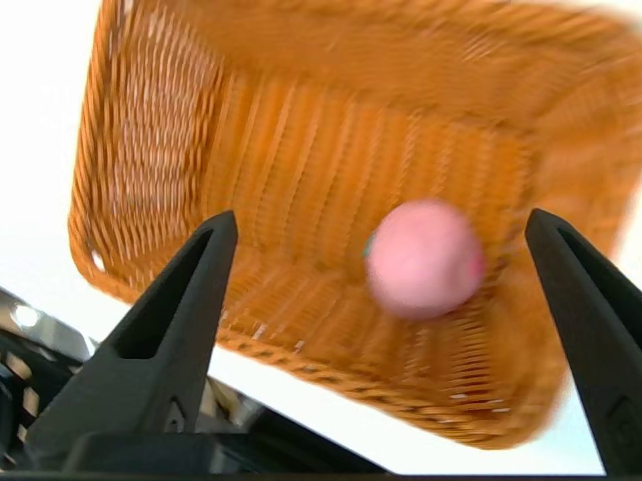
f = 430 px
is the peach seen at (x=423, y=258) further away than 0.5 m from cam Nope
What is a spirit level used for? It is used to check whether a surface is perfectly horizontal or vertical.
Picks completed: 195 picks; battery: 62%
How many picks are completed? 195 picks
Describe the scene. An orange-brown woven basket sits on a white surface, with a single round pink object inside it. Two dark gripper fingers reach in from the lower left and the right. Some dark, cluttered items are visible beyond the surface at the lower left.
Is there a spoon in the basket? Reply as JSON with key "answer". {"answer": "no"}
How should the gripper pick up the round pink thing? Gently, from opposite sides
